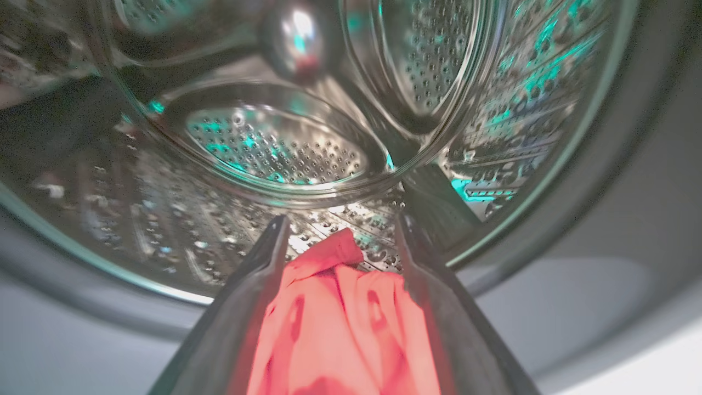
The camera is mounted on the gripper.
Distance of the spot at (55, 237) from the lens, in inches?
About 5.8in.
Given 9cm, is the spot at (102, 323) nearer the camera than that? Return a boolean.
False
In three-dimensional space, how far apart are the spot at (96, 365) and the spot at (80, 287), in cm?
About 4.5cm.
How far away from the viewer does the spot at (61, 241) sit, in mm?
About 150mm.
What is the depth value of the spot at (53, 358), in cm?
About 11.8cm.
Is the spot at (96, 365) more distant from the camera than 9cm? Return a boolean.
True
